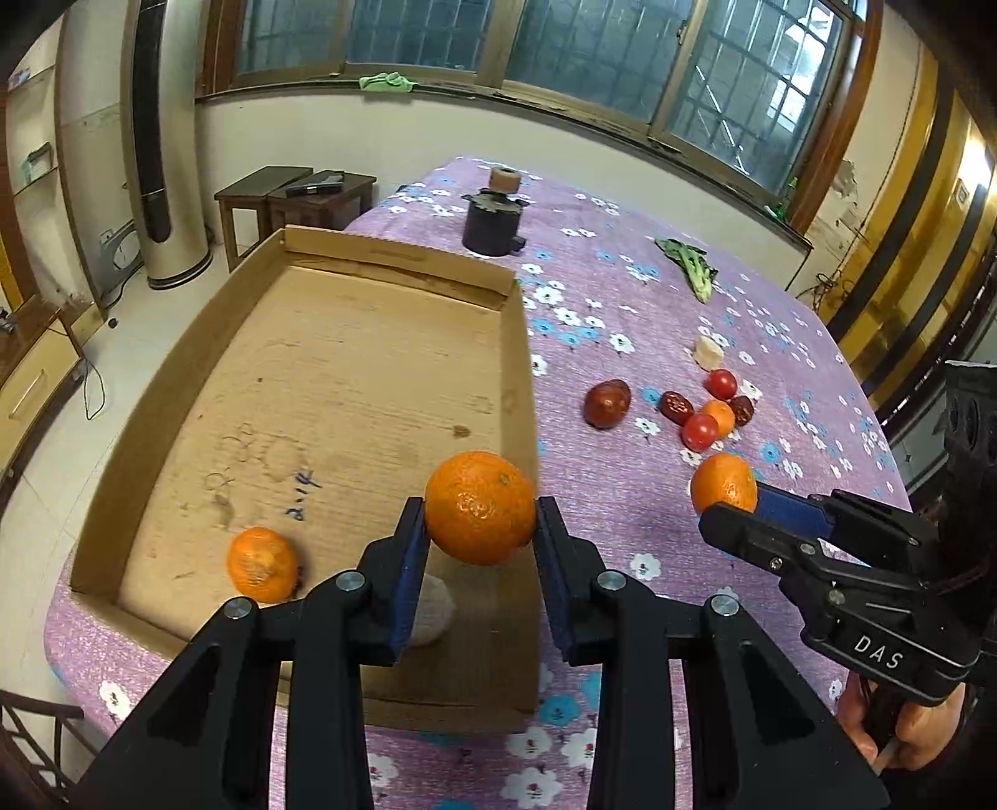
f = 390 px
Please work out how wide the orange near 479,501 is. Answer: 0.03 meters
Checking: how far is the cardboard box near 344,364 from my camera right now? Answer: 0.23 meters
Depth reading at the orange near 479,501? Answer: 0.10 meters
